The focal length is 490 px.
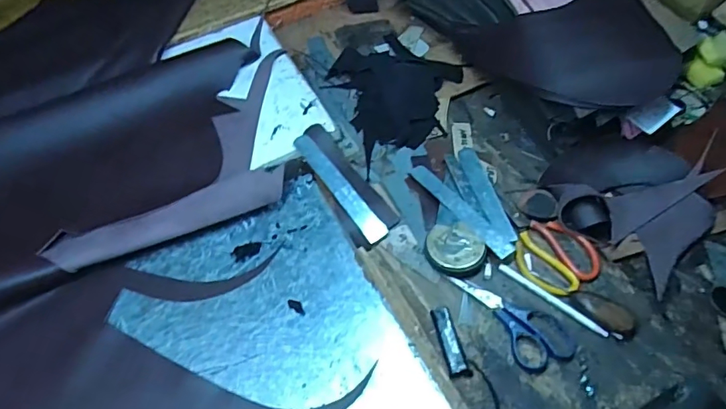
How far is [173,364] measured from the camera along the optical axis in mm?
570

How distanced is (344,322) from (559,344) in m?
0.250

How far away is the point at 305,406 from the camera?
528mm

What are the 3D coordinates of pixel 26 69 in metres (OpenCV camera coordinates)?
(-0.536, -0.215, 0.775)

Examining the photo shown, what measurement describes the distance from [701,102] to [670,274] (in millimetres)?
326

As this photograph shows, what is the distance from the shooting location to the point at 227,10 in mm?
865

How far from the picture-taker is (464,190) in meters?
0.687

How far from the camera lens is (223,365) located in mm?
560

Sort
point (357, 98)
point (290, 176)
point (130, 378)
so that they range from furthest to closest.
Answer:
point (357, 98), point (290, 176), point (130, 378)

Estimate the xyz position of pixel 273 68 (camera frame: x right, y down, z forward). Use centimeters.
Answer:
(-14.6, -22.3, 79.7)

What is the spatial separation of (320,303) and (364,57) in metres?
0.462

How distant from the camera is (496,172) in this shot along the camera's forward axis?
71.4cm

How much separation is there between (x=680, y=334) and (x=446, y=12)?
59.2 centimetres

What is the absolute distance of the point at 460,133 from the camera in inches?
29.83

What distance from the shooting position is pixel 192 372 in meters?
0.557

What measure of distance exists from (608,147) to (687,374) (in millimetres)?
327

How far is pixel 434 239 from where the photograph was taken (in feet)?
2.078

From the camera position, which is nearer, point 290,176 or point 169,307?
point 169,307

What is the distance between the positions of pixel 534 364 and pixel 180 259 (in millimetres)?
459

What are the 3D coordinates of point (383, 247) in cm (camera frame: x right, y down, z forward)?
(2.8, 5.8, 65.7)

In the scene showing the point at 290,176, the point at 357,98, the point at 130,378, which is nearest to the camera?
the point at 130,378

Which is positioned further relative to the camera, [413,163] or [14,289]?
[413,163]

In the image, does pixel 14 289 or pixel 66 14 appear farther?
pixel 66 14
